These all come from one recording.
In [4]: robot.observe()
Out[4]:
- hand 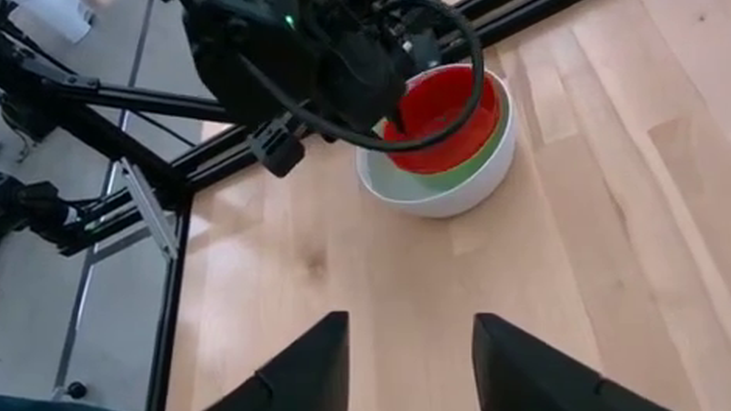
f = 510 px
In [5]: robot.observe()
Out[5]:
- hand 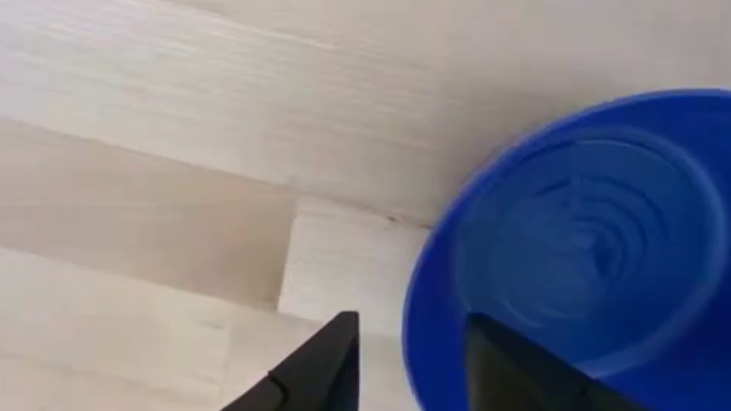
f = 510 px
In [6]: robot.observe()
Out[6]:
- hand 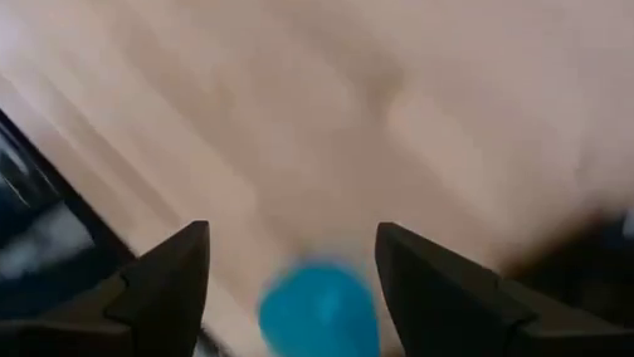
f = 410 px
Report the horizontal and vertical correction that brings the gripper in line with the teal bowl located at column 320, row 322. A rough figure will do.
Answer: 5 cm right and 21 cm down should do it.
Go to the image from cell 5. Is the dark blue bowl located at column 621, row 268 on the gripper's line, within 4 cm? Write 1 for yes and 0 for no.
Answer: 0
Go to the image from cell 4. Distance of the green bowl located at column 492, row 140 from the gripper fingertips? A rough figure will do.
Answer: 38 cm.
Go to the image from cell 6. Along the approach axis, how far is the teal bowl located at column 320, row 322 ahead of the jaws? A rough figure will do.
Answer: 21 cm or so.
